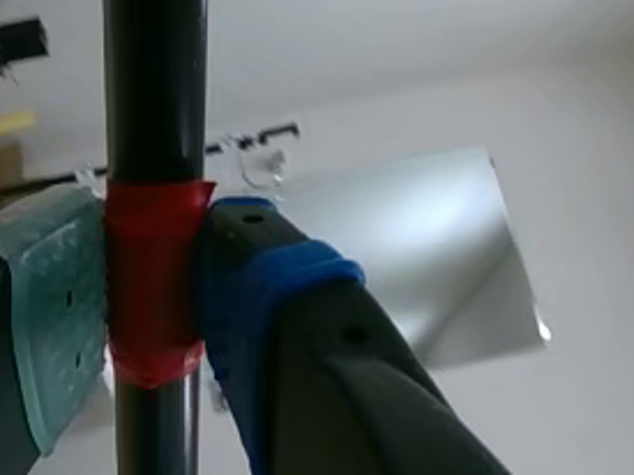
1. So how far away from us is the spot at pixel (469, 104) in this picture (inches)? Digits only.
117.2
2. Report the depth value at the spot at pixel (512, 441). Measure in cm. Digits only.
273.1
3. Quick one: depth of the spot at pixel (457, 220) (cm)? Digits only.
293.3
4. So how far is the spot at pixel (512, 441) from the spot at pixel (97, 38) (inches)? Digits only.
65.0
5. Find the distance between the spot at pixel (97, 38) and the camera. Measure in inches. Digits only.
88.5
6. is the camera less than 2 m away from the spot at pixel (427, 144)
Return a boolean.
false
